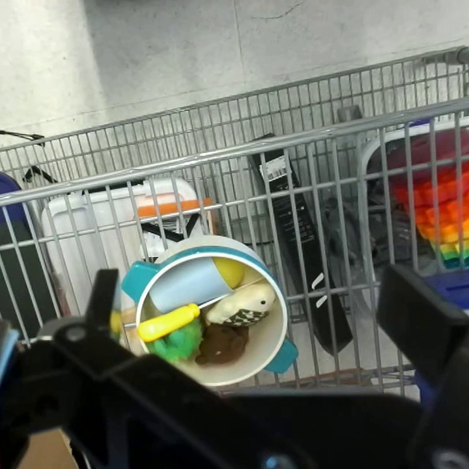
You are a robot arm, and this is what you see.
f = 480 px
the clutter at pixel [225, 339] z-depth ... 42.5 centimetres.
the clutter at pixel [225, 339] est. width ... 3.9 centimetres.
